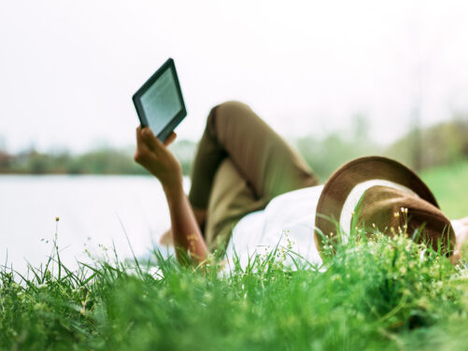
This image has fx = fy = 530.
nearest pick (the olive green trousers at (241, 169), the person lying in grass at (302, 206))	The person lying in grass.
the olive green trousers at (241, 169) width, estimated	39.1 cm.
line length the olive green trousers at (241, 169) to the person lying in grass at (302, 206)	36.2 cm.
